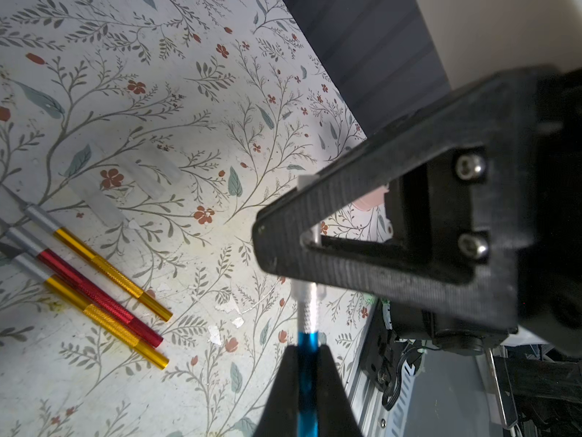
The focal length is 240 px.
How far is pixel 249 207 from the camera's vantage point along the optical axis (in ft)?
0.894

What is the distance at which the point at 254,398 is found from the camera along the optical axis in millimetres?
220

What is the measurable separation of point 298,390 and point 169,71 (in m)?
0.293

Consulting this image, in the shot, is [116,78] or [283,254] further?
[116,78]

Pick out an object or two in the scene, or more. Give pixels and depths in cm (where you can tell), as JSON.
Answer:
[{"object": "blue carving knife", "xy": [307, 393], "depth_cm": 7.8}, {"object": "clear protective cap", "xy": [309, 291]}]

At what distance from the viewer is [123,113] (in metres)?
0.220

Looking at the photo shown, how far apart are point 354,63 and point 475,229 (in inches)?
20.34

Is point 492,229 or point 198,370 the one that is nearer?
point 492,229

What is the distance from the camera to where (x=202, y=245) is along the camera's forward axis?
9.05 inches

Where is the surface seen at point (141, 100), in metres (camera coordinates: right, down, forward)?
(-0.136, -0.102, 0.233)

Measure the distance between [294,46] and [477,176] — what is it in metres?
0.443

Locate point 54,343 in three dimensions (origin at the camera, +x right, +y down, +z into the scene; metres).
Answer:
(-0.145, 0.072, 0.158)

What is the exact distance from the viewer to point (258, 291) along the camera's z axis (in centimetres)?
25.2

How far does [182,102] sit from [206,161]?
6.2cm

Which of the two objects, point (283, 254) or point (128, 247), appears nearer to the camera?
point (283, 254)

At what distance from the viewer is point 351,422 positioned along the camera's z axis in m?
0.061

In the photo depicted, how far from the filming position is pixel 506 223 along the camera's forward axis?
0.191ft

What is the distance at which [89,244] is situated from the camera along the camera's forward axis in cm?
18.2
